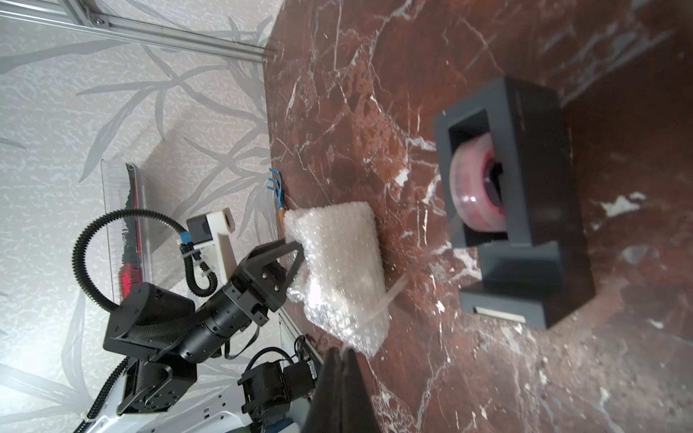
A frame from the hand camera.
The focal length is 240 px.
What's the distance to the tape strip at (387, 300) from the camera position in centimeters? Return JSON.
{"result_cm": 27.4}
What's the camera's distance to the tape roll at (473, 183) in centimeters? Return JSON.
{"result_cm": 12.0}
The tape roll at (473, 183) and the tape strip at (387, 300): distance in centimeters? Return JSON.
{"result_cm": 18.6}
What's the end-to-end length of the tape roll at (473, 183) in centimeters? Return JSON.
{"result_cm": 4.6}
